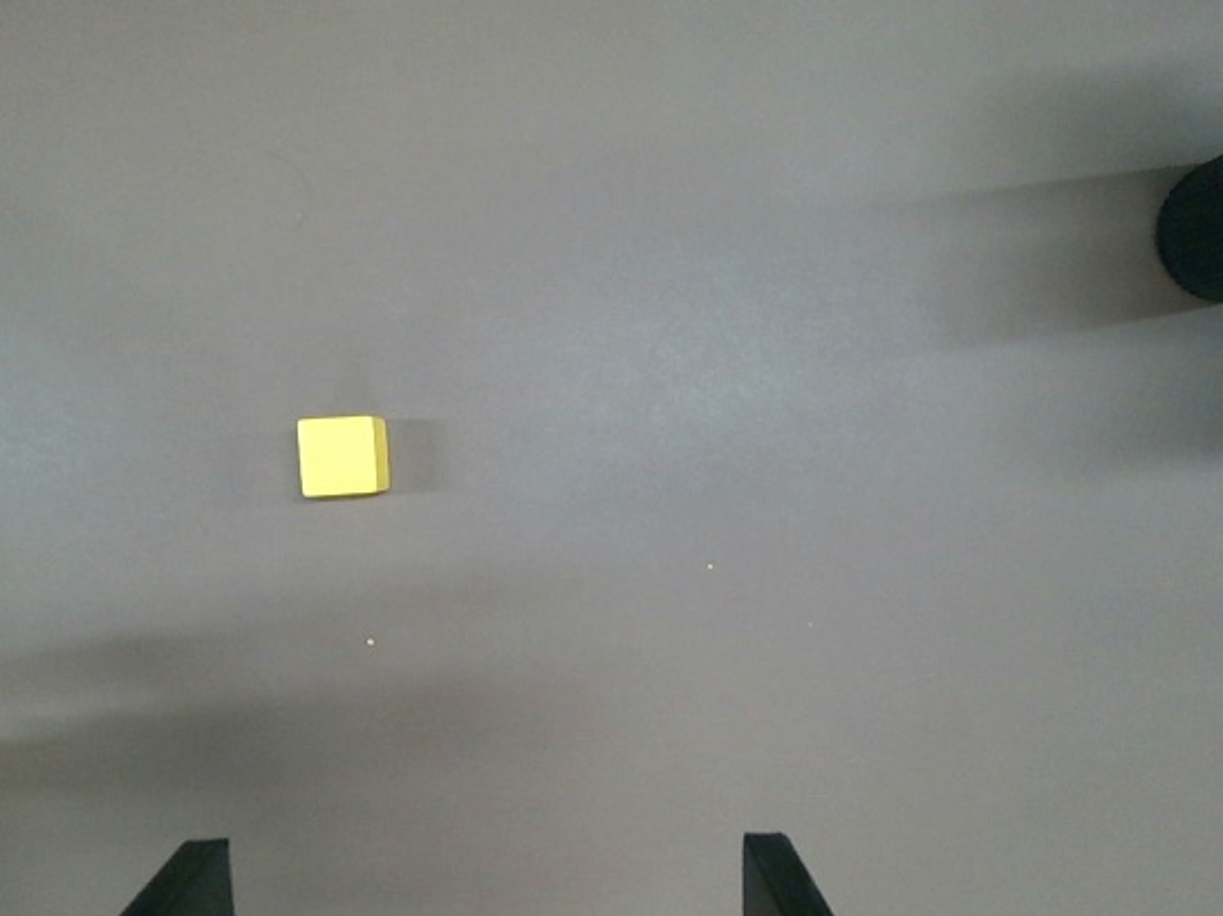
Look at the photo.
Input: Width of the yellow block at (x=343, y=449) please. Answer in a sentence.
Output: The yellow block at (x=343, y=449) is roughly 5.6cm across.
